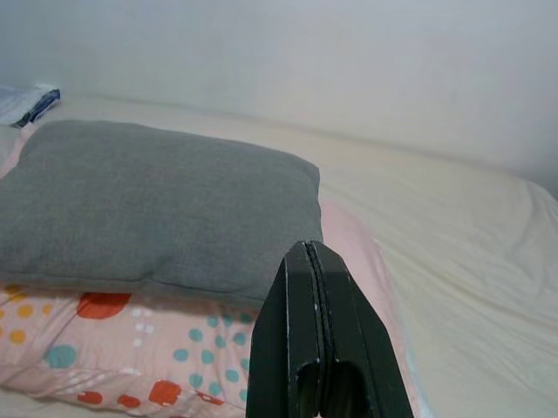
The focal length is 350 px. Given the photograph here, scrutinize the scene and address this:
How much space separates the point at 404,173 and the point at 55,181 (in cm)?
79.8

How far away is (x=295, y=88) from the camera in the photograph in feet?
3.080

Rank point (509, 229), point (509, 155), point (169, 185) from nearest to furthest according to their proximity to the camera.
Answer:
point (169, 185) < point (509, 229) < point (509, 155)

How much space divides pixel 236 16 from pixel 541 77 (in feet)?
2.498

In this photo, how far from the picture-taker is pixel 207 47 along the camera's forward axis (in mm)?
892

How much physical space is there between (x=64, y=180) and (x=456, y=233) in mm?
758

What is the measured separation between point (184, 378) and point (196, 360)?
0.79 inches

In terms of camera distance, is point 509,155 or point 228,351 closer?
point 228,351

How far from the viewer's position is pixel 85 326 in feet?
1.192

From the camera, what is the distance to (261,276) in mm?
325

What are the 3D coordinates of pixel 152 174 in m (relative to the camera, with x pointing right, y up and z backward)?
(-0.128, 0.029, -0.358)

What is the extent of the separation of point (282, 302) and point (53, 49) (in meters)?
1.117

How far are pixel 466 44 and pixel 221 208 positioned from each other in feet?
2.654

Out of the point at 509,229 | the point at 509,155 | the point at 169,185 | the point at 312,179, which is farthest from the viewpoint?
the point at 509,155

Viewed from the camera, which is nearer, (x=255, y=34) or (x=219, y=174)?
(x=219, y=174)

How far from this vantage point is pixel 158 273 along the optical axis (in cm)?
32.3

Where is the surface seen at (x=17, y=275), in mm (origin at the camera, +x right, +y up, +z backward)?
(-246, -68, -334)

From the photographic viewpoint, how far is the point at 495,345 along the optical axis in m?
0.593

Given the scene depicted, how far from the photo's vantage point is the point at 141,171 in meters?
0.360

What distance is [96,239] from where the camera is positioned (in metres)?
0.322

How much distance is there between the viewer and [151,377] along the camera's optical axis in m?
0.354

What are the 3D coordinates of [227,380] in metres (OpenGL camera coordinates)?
(-0.052, -0.181, -0.361)

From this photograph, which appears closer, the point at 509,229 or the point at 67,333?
the point at 67,333
